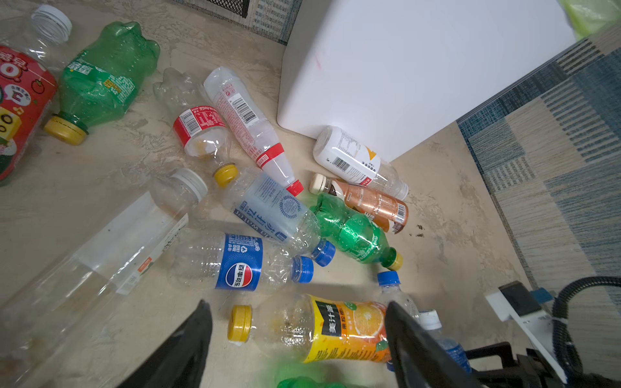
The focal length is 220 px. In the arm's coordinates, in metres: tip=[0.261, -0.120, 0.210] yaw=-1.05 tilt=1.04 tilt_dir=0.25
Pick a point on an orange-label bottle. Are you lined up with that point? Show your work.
Orange-label bottle: pixel (336, 332)
Spot straight below the gripper: (236, 315)
Gap right in the image ≈ 0.103 m
Gap up in the image ≈ -0.015 m
Image right, in the arm's axes = (cos(yaw), sin(yaw)) = (cos(-1.05), sin(-1.05)) = (0.498, -0.867)
Image up, in the arm's axes = (-sin(yaw), cos(yaw)) = (0.867, 0.498)
Move = gap right × image right + gap up × image up = 0.103 × (0.498, -0.867) + (-0.015) × (0.867, 0.498) = (0.038, -0.097) m
Target = tip + move = (0.261, -0.120) + (0.038, -0.097) = (0.299, -0.217) m
Distance to move = √(0.038² + (-0.097)²) = 0.104 m
Lined up (within 0.02 m)? 0.104 ≥ 0.02, so no
